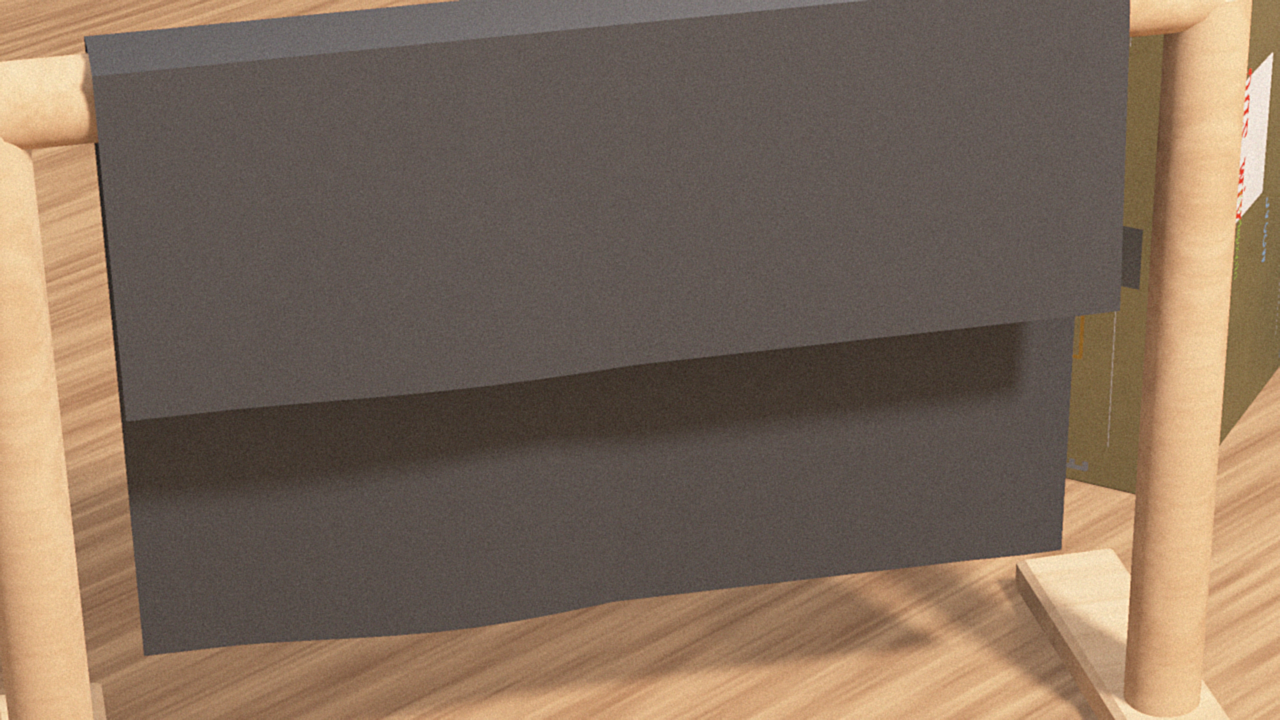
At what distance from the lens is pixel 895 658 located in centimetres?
95.1

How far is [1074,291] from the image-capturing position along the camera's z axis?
82.5cm

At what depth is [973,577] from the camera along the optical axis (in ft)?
3.245

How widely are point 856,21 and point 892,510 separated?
15.6cm

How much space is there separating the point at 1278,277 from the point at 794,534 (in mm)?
269

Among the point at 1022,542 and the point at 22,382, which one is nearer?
the point at 22,382

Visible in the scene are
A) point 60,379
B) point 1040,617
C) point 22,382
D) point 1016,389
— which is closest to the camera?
point 22,382

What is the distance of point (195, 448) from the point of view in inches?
32.70

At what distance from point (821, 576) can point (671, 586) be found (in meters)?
0.041

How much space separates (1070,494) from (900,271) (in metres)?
0.239

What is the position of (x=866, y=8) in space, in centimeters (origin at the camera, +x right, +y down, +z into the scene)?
(5.3, -8.3, 78.2)

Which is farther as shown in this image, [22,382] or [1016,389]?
[1016,389]

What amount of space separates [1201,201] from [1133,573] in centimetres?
11.4

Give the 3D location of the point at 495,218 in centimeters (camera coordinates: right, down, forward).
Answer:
(-3.4, -3.3, 78.3)

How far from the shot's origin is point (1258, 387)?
3.558 feet

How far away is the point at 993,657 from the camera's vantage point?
0.950m

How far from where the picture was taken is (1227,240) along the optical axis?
2.748 feet

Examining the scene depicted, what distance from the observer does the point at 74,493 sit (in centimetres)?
104.2

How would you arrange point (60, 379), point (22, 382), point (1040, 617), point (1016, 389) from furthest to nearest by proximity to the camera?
point (60, 379)
point (1040, 617)
point (1016, 389)
point (22, 382)

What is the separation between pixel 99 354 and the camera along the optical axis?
112.6 centimetres

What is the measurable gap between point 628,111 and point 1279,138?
335 mm

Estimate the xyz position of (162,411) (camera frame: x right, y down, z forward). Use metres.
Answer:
(-0.113, 0.012, 0.787)
